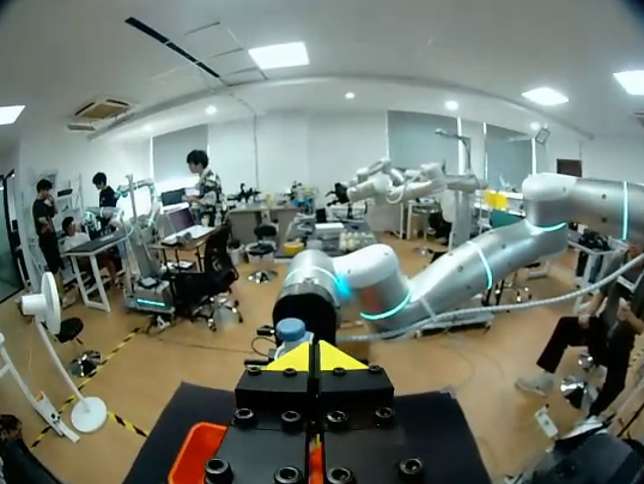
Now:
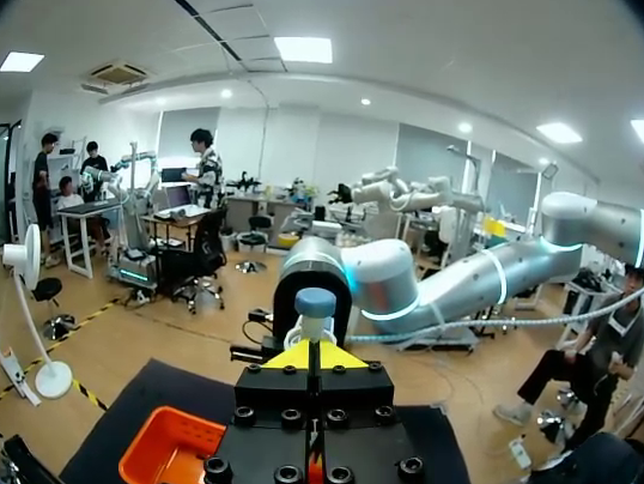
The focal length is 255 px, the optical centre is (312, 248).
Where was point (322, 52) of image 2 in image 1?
[298, 55]
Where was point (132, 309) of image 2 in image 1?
[154, 335]
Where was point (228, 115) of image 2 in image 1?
[216, 130]
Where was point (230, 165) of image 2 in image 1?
[227, 180]
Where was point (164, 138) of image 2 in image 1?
[158, 163]
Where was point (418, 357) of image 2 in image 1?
[435, 341]
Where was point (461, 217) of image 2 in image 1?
[460, 197]
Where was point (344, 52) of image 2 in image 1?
[318, 52]
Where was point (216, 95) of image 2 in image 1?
[201, 113]
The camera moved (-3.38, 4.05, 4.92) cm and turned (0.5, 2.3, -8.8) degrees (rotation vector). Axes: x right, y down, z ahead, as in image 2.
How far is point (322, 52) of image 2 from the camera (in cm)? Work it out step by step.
Match in image 1: (298, 55)
Lens distortion: too large to triangulate
Estimated depth ≈ 215.9 cm
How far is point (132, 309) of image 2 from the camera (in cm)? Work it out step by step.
Match in image 1: (154, 335)
Lens distortion: too large to triangulate
Estimated depth ≈ 176.0 cm
